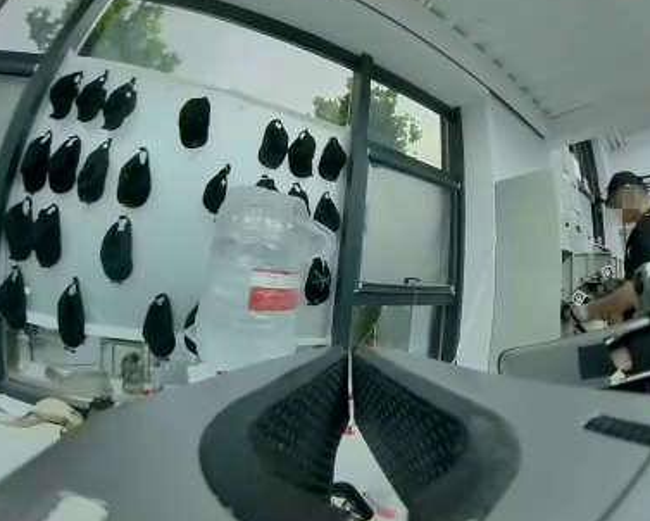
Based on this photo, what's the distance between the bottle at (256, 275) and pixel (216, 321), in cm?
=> 15.0 cm
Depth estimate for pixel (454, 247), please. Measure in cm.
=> 168.8 cm
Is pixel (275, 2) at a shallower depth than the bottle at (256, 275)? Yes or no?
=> No
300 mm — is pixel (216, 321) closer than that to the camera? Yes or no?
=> No
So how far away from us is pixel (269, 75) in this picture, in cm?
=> 120.3 cm
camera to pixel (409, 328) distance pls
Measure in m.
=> 1.691 m
